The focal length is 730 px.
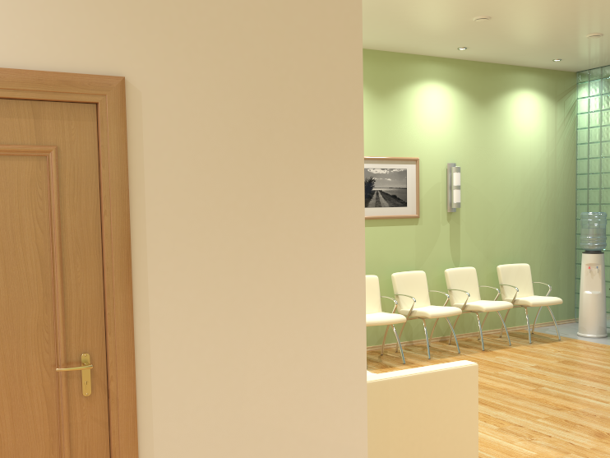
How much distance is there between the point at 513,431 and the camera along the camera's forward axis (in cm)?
517

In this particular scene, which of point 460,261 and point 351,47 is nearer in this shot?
point 351,47

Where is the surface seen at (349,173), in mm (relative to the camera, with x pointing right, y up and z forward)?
(193, 236, 3137)

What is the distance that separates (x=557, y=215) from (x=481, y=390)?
4.08m

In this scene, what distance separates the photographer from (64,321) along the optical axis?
2573mm

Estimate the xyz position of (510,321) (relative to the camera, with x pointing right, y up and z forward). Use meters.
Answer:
(2.62, -1.18, 9.23)

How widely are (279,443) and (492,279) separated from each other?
21.5ft

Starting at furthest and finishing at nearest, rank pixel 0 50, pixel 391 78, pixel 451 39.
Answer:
pixel 391 78, pixel 451 39, pixel 0 50

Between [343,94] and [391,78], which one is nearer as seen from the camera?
[343,94]

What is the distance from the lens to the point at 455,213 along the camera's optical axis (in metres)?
8.75

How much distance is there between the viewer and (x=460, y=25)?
7.06 meters

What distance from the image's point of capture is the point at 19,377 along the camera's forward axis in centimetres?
251

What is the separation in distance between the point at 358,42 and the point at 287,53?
355mm

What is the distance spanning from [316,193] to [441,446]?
1779mm

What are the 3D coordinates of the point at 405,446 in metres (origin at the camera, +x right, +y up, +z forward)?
(0.54, -1.17, 3.85)

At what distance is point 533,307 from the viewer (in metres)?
9.43

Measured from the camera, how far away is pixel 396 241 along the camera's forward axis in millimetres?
8324

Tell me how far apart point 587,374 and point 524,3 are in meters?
3.45

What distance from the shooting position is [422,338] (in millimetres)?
8535

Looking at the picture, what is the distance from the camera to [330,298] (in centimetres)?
310

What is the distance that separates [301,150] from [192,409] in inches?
44.4

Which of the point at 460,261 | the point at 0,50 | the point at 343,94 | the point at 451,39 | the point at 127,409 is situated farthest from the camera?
the point at 460,261

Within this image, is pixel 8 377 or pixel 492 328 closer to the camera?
pixel 8 377
